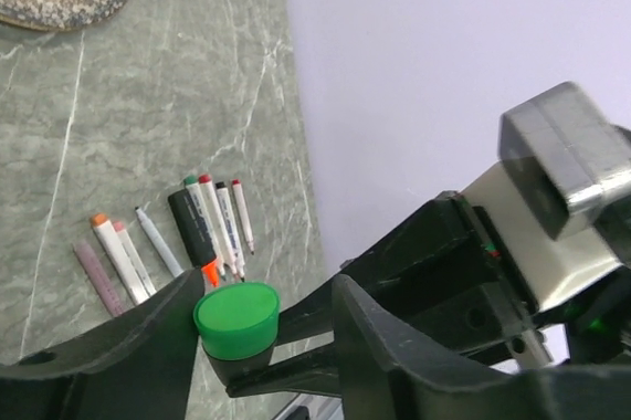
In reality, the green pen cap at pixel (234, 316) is 2.4 centimeters wide.
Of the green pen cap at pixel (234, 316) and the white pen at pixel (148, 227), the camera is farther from the white pen.
